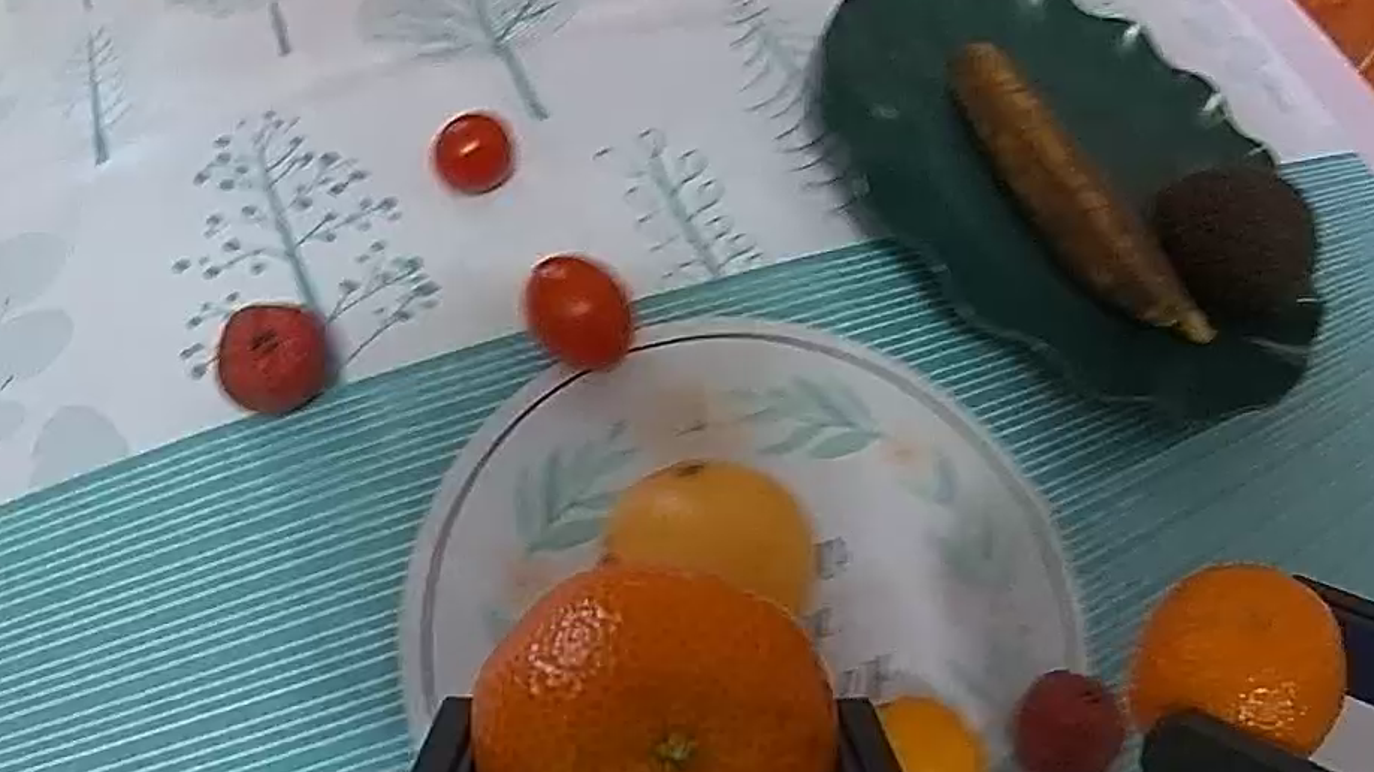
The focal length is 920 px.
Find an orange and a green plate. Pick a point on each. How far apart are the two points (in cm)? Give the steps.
Orange: at (651, 718), depth ≈ 9.5 cm
Green plate: at (1150, 124), depth ≈ 35.8 cm
Difference across the image ≈ 30.7 cm
Depth difference = 35.8 - 9.5 = 26.3 cm
Distance = sqrt(difference across the image^2 + depth difference^2) = sqrt(30.7^2 + 26.3^2) = 40.4 cm
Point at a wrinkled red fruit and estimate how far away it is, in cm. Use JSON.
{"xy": [1066, 724], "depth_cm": 22.5}
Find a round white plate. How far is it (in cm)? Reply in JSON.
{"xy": [942, 590], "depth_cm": 26.4}
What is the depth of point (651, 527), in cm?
21.5
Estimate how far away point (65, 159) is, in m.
0.288
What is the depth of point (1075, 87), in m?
0.360
